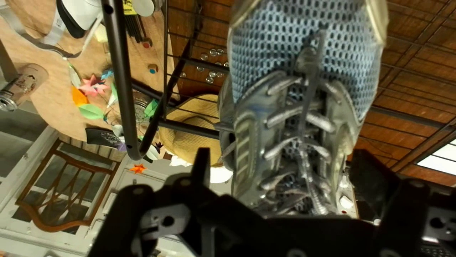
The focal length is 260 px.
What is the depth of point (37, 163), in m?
1.749
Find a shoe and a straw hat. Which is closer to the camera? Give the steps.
Shoe: at (306, 44), depth ≈ 14.3 cm
Straw hat: at (182, 143), depth ≈ 82.1 cm
Depths: 14.3 < 82.1
Closer: shoe
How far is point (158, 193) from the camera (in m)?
0.115
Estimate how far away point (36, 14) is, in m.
0.658
